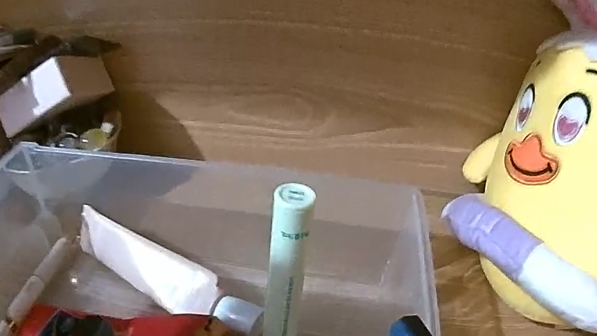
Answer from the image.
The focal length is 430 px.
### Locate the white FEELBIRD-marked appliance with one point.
There isn't a white FEELBIRD-marked appliance in this view.

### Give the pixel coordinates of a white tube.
<152, 270>

